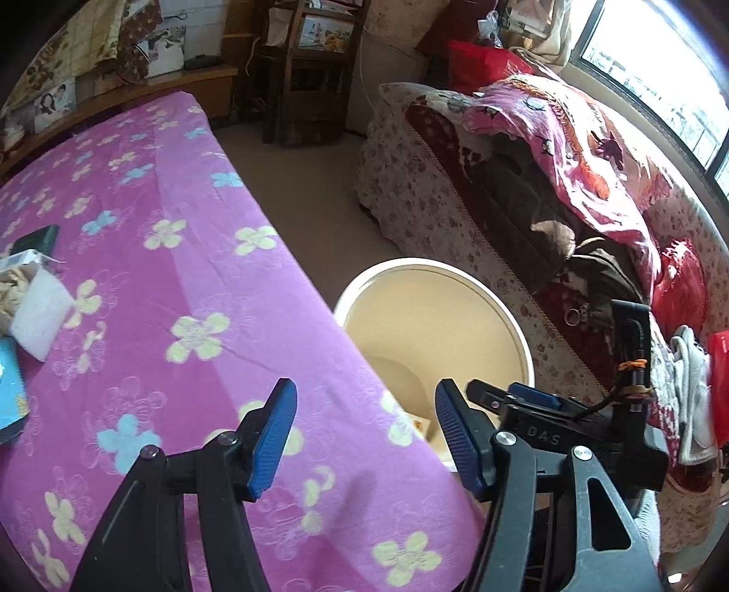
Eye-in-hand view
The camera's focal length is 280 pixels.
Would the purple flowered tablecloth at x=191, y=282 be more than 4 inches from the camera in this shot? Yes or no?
yes
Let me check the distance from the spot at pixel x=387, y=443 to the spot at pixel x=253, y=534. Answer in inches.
3.6 inches
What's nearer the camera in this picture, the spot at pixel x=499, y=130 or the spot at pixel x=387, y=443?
the spot at pixel x=387, y=443
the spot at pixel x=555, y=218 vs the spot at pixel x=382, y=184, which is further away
the spot at pixel x=382, y=184
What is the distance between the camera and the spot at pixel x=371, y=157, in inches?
31.4 inches
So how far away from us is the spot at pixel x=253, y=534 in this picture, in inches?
3.9 inches
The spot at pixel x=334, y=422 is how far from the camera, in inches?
5.7 inches
